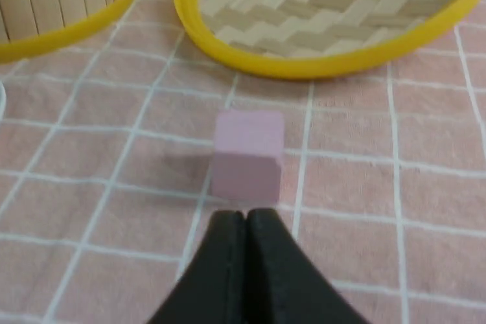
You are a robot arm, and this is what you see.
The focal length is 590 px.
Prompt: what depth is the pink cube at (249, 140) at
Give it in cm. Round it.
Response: 28 centimeters.

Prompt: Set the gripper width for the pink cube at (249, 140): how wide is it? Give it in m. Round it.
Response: 0.03 meters.

